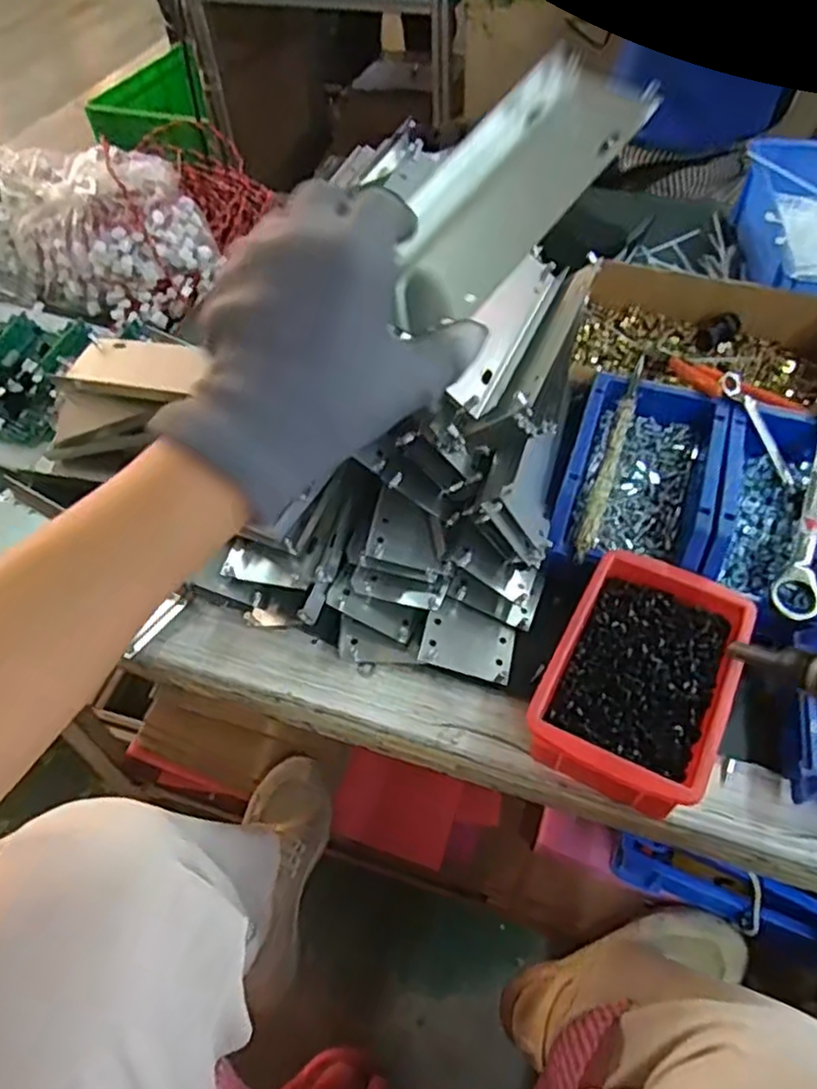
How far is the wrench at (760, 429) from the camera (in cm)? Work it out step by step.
Edges: (722, 374), (796, 487)
Actual size across the view: about 10.0 cm
Apparent size = sqrt((796 - 722)^2 + (487 - 374)^2) = 135 px
Focal length: about 680 px
Depth = focal length * actual size / apparent size = 680 * 10.0 / 135 = 50.4 cm
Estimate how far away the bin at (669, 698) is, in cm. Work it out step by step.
Edges: (695, 574), (597, 792)
Actual size across the view: about 14.7 cm
Apparent size = sqrt((695 - 597)^2 + (792 - 574)^2) = 239 px
Depth = focal length * actual size / apparent size = 680 * 14.7 / 239 = 41.8 cm
